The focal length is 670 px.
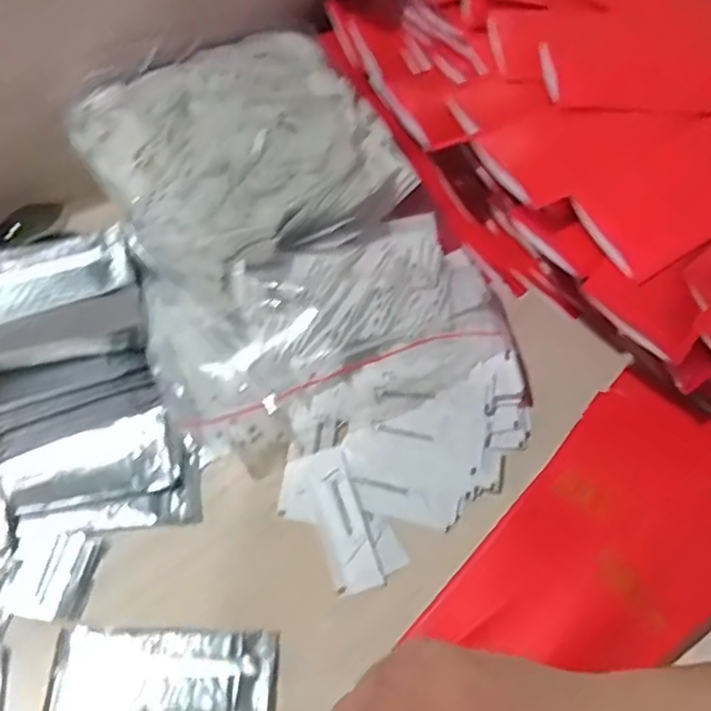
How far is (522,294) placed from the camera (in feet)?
1.820

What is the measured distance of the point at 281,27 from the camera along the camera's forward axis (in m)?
0.577

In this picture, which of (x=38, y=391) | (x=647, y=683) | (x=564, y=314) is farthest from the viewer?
(x=564, y=314)

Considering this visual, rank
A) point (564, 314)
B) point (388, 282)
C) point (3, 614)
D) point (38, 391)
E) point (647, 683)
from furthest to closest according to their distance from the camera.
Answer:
point (564, 314), point (388, 282), point (38, 391), point (3, 614), point (647, 683)

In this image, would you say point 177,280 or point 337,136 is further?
point 337,136

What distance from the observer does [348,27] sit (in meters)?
0.572

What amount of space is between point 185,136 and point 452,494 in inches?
12.66

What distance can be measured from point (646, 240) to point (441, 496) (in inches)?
10.08

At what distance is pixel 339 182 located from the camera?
0.505 meters

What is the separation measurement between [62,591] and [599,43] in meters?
0.547

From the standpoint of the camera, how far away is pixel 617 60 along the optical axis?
1.737 ft

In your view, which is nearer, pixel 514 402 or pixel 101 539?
pixel 101 539

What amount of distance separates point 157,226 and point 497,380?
10.30 inches

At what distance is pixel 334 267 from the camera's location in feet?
1.599

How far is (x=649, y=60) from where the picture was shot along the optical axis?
0.524 metres

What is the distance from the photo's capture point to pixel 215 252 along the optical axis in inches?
18.58

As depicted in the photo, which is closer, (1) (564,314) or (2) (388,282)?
(2) (388,282)

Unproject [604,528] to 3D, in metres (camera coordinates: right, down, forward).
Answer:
(0.156, 0.108, 0.422)

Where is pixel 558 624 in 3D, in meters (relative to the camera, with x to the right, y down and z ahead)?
(0.118, 0.156, 0.391)

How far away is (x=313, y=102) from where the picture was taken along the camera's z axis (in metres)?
0.534

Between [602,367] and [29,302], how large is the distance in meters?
0.428

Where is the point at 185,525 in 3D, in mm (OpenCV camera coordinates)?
(-109, 109, 434)

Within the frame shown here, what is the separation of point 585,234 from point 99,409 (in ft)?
1.112
